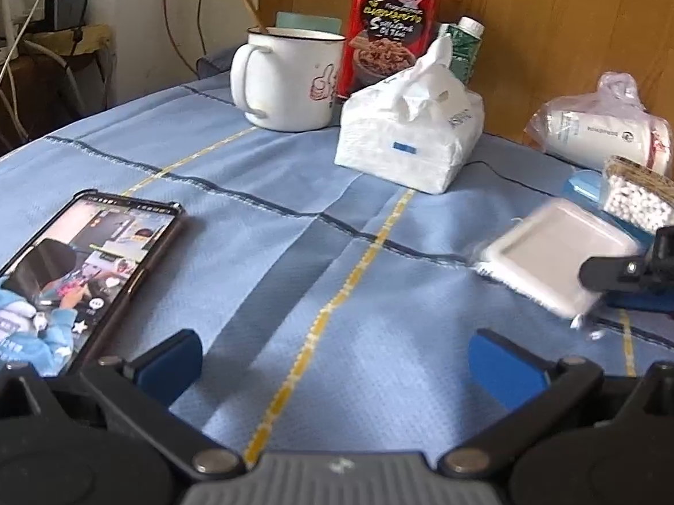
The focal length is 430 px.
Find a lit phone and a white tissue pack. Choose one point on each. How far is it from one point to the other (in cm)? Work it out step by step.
Lit phone: pixel (55, 281), depth ≈ 16.4 cm
White tissue pack: pixel (411, 132), depth ≈ 28.4 cm
Difference in the image plane ≈ 20.1 cm
Depth difference = 28.4 − 16.4 = 12.0 cm
Total distance = √(difference in the image plane² + depth difference²) = √(20.1² + 12.0²) = 23.4 cm
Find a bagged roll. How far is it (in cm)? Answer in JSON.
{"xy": [605, 132], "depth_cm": 41.3}
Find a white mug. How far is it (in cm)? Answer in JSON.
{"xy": [285, 81], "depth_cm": 34.3}
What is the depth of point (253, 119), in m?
0.374
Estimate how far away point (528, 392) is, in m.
0.101
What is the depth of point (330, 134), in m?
0.370
